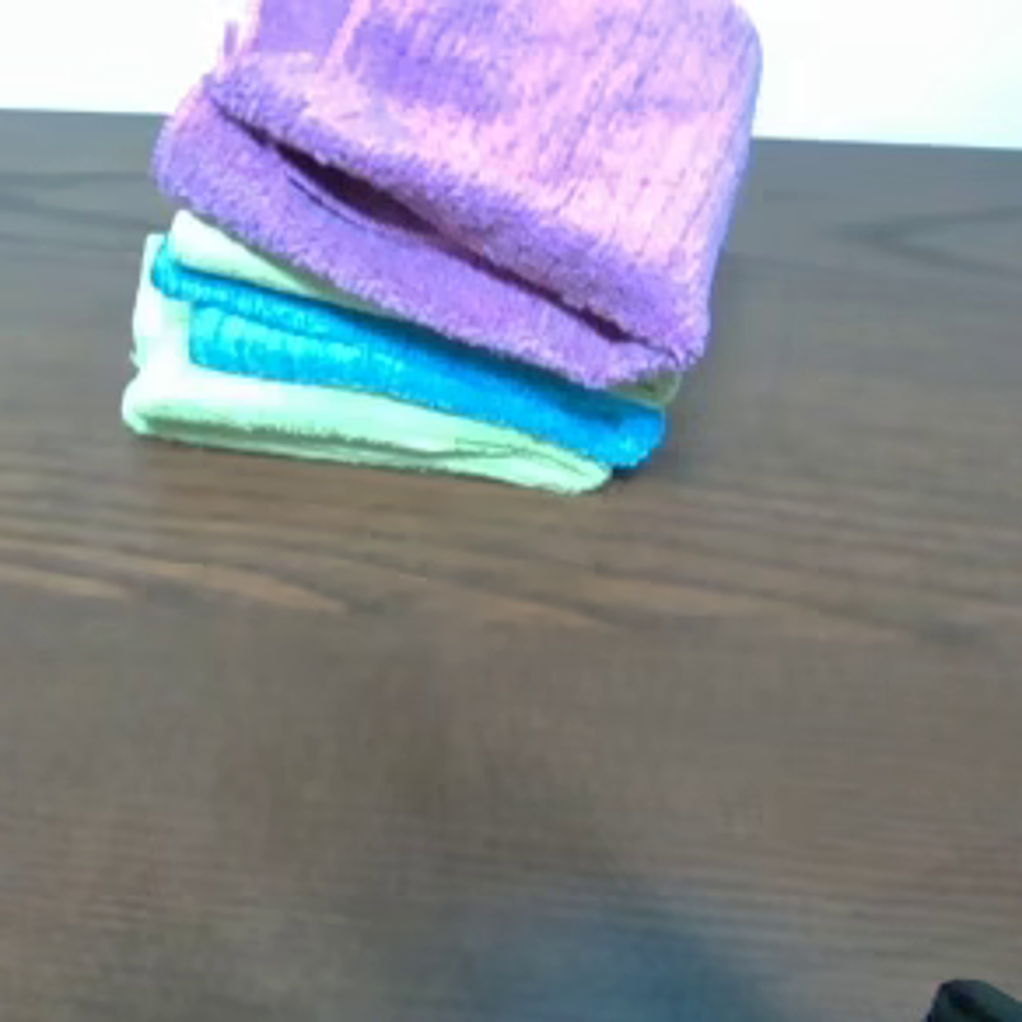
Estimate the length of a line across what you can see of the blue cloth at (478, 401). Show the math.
Physical size ≈ 14.2 cm
Edge pixels: (195, 309), (644, 455)
Apparent size = √((644 - 195)² + (455 - 309)²) = 472 px
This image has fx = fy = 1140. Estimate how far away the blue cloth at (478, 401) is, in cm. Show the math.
Depth = focal length · physical size / apparent size = 1140 · 14.2 / 472 = 34.3 cm
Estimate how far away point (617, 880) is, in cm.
26.1
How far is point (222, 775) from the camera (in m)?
0.281
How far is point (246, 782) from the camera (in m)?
0.280
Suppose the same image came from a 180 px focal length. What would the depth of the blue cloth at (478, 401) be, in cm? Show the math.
Depth = focal length · physical size / apparent size = 180 · 14.2 / 472 = 5.4 cm
